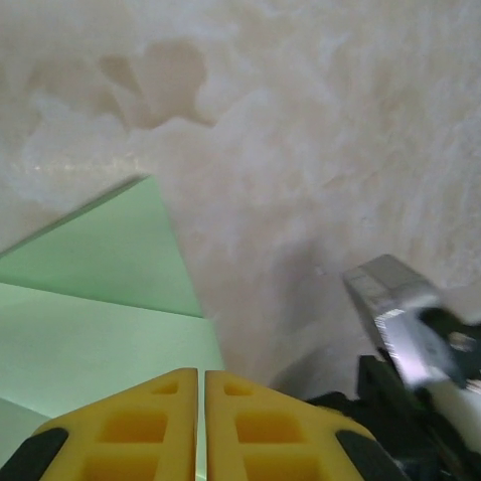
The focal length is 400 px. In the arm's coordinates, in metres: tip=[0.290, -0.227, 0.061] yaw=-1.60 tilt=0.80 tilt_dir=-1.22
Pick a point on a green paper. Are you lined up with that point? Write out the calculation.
Green paper: pixel (49, 352)
Spot straight below the gripper: (102, 332)
Offset right in the picture ≈ -0.017 m
Offset up in the picture ≈ -0.001 m
Picture right, in the arm's axes = (cos(yaw), sin(yaw)) = (cos(-1.60), sin(-1.60)) = (-0.029, -1.000)
Picture up, in the arm's axes = (-sin(yaw), cos(yaw)) = (1.000, -0.029)
Move = offset right × picture right + offset up × picture up = -0.017 × (-0.029, -1.000) + (-0.001) × (1.000, -0.029) = (-0.001, 0.017) m
Target = tip + move = (0.290, -0.227) + (-0.001, 0.017) = (0.289, -0.210) m
Length of the move = √((-0.001)² + 0.017²) = 0.017 m
Lined up (within 0.02 m)? 0.017 < 0.02, so yes
